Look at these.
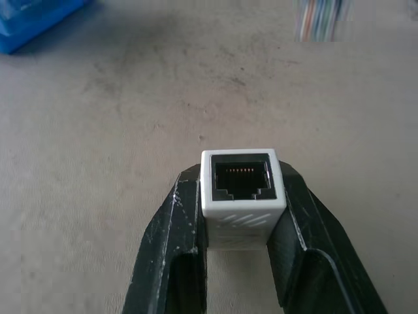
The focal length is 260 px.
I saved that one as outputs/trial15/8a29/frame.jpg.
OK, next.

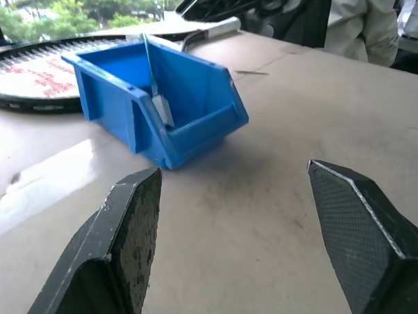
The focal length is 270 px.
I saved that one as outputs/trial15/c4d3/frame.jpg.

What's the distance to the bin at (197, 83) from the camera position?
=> Depth: 29.2cm.
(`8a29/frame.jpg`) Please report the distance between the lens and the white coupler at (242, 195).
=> Depth: 7.0cm.
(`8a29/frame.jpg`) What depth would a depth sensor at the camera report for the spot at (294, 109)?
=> Roughly 14.2cm from the viewpoint.
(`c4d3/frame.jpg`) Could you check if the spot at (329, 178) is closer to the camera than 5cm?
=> No.
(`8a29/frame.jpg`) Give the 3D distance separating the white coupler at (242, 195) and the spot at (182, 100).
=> Around 8.5cm.
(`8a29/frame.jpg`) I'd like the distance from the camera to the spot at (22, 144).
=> Its depth is about 11.2cm.
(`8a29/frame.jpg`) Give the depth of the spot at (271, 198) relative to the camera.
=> Estimated at 6.9cm.
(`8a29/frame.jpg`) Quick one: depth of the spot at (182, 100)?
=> It's 14.0cm away.
